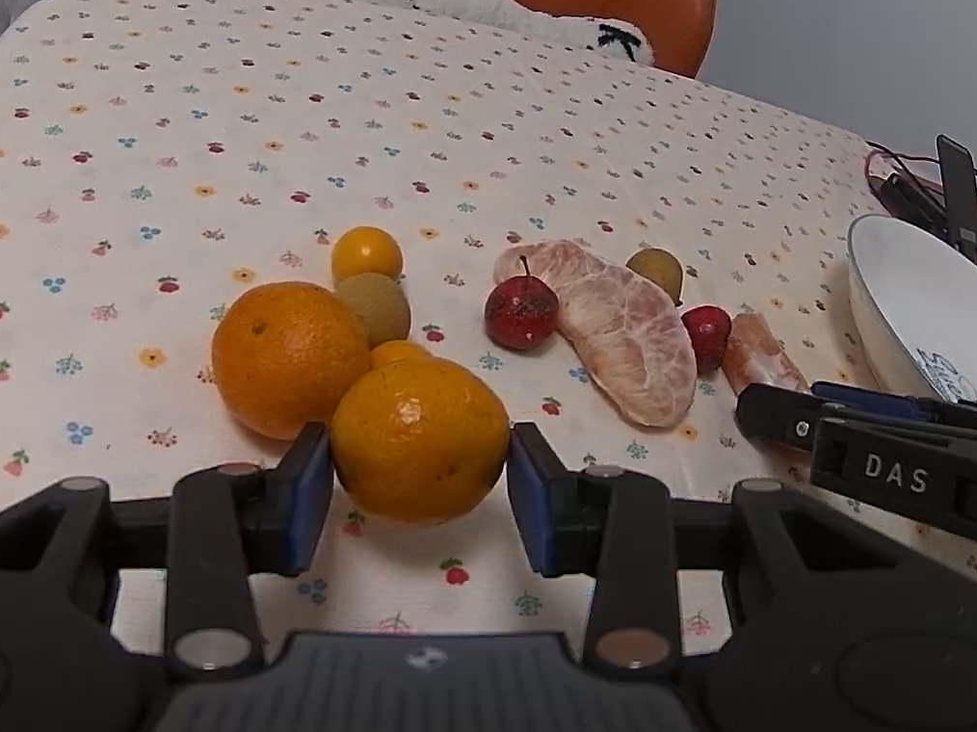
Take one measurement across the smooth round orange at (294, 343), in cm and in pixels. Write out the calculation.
Actual size ≈ 4.0 cm
Edges: (236, 418), (333, 295)
Size in the image = sqrt((333 - 236)^2 + (418 - 295)^2) = 157 px
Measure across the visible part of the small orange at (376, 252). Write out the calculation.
Actual size ≈ 2.3 cm
Edges: (332, 254), (401, 252)
Size in the image = sqrt((401 - 332)^2 + (254 - 252)^2) = 69 px
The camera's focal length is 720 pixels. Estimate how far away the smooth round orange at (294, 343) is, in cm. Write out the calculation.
Depth = focal length * actual size / size in the image = 720 * 4.0 / 157 = 18.3 cm
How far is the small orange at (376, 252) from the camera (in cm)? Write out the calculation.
Depth = focal length * actual size / size in the image = 720 * 2.3 / 69 = 24.0 cm
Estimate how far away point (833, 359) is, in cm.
29.9
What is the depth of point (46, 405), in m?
0.17
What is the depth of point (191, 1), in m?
0.40
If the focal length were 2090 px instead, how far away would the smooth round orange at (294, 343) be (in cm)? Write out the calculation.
Depth = focal length * actual size / size in the image = 2090 * 4.0 / 157 = 53.2 cm
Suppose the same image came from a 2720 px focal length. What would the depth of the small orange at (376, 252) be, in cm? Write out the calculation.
Depth = focal length * actual size / size in the image = 2720 * 2.3 / 69 = 90.7 cm
